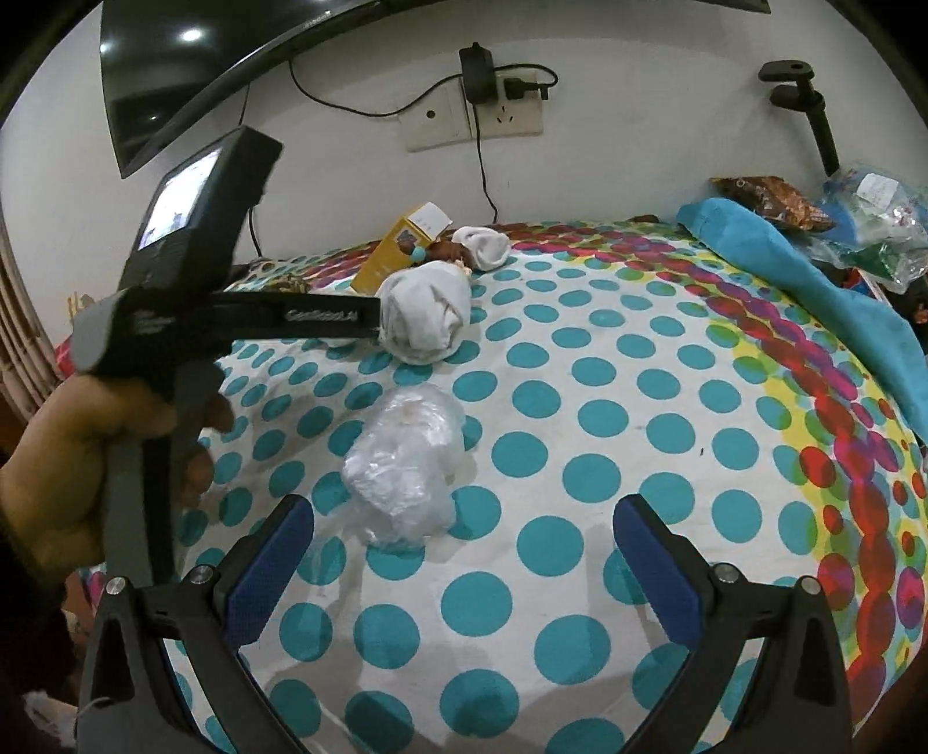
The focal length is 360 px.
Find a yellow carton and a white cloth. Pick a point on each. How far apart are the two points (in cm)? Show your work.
Yellow carton: at (417, 228), depth ≈ 23.6 cm
White cloth: at (423, 302), depth ≈ 18.3 cm
Offset across the image ≈ 7.2 cm
Depth offset = 23.6 − 18.3 = 5.3 cm
Straight-line distance = √(offset across the image² + depth offset²) = √(7.2² + 5.3²) = 8.9 cm
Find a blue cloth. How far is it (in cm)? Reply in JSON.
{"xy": [732, 245], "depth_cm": 24.4}
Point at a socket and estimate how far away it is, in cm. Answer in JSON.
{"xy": [439, 121], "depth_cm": 33.4}
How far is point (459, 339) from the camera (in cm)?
20.5
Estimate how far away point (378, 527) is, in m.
0.12
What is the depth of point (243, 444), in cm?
19.0
